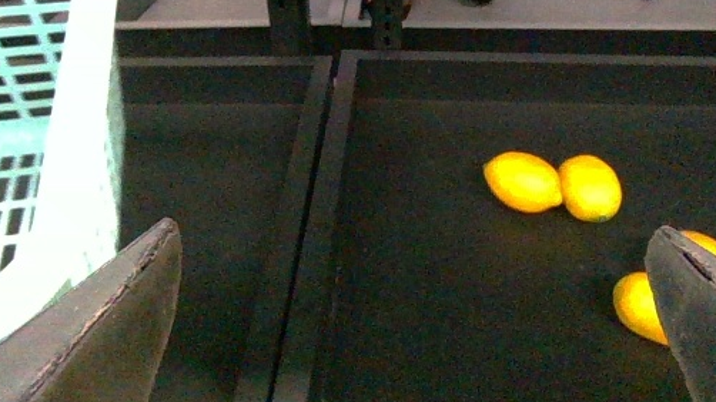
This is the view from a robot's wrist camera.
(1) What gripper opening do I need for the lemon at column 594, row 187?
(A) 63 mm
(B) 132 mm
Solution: A
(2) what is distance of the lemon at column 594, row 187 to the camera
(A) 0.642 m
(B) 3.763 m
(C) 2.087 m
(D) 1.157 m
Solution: A
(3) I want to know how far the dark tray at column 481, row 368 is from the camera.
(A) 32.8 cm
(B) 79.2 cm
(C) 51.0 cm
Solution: C
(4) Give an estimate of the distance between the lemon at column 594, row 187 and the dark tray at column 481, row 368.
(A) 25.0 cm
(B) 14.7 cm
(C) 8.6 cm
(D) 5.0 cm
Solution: A
